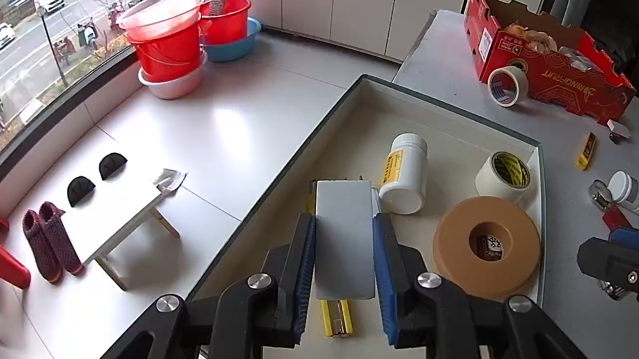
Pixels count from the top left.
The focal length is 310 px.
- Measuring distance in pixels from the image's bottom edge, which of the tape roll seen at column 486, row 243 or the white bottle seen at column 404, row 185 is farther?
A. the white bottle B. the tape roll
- A
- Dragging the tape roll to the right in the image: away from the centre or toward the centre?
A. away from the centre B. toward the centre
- A
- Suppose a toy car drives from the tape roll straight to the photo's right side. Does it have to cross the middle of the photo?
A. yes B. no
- B
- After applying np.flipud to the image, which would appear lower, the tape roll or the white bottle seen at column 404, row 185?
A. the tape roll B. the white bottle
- B
